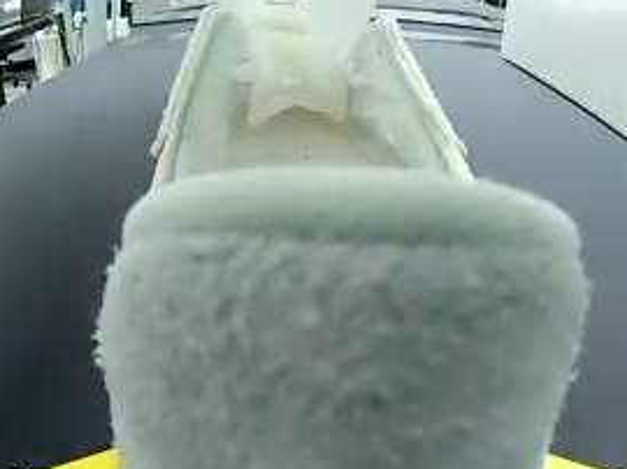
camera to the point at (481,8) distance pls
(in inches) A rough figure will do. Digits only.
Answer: 66
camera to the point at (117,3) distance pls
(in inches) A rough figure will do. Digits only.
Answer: 74
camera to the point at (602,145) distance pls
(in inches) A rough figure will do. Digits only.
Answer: 15
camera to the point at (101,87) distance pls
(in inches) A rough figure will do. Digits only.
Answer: 21
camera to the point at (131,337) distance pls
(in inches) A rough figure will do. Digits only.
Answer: 2
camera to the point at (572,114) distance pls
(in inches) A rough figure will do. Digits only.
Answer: 18
